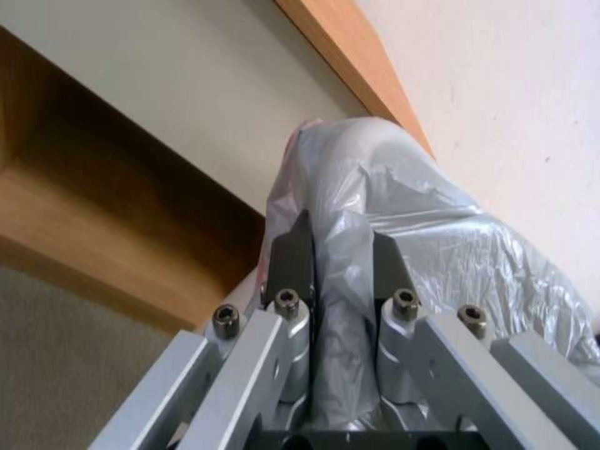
pixel (540, 86) further than 49 centimetres from cam
Write 1 for yes and 0 for no.
1
pixel (38, 274) further than 70 centimetres from cam
Write 1 for yes and 0 for no.
0
pixel (387, 75) further than 25 centimetres from cam
Write 1 for yes and 0 for no.
1
pixel (196, 183) further than 130 centimetres from cam
Write 1 for yes and 0 for no.
0
pixel (167, 29) further than 20 centimetres from cam
Write 1 for yes and 0 for no.
1
pixel (18, 386) further than 79 centimetres from cam
Write 1 for yes and 0 for no.
0
Depth estimate for pixel (185, 61), please.
25.3 centimetres
Measure pixel (38, 274) to pixel (196, 183), straight line.
27.9 centimetres
